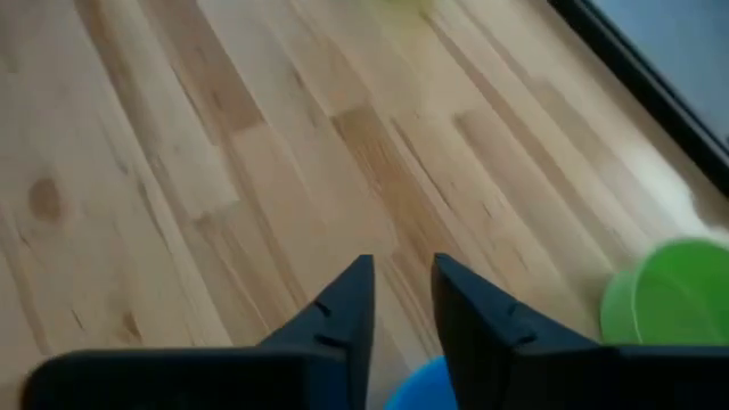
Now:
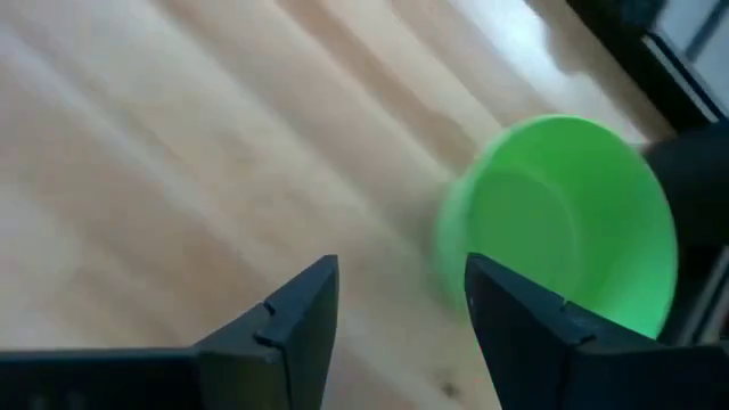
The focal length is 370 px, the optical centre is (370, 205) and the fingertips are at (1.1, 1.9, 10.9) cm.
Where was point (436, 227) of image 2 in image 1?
[603, 300]
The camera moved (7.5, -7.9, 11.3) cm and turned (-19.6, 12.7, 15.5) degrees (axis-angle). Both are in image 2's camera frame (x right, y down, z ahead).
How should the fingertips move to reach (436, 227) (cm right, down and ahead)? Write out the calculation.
Same point in image 1: (603, 300)
Lens distortion: small
With the camera's turn undone = (603, 300) rotated by (19.6, -12.7, -15.5) degrees = (500, 121)
Parallax in y = 121 - 227 = -106 px
Pixels from centre = 121 - 205 = -84 px
Depth = (focal length · move down - pixels from centre · move ahead) / parallax = (370 · (-7.9) - (-84) · 11.3) / (-106) = (-2923 - (-949.2)) / (-106) = -1973.8 / (-106) = 18.6 cm
Right of the camera = (x - centre x) · depth / focal length = (436 - 370) · 18.6 / 370 = 3.3 cm
Down from the camera = (y - centre y) · depth / focal length = (227 - 205) · 18.6 / 370 = 1.1 cm
Offset = (right, down, depth) - fingertips = (3.3, 1.1, 18.6) - (1.1, 1.9, 10.9) = (2.2, -0.8, 7.7) cm
Would closing now pinch that exact spot? no
